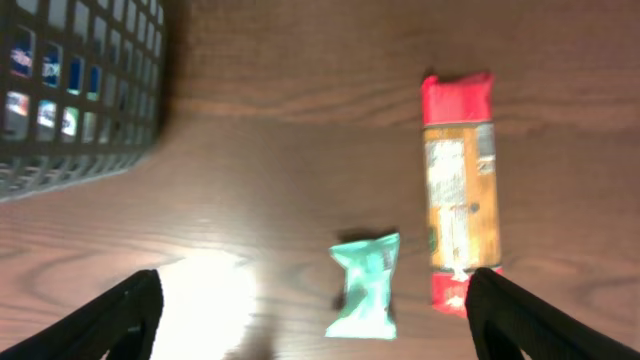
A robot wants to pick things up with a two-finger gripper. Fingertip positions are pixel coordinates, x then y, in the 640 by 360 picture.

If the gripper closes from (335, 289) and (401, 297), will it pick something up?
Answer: Yes

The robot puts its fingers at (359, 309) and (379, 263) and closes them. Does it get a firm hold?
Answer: No

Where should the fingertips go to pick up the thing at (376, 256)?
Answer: [[343, 285], [393, 287]]

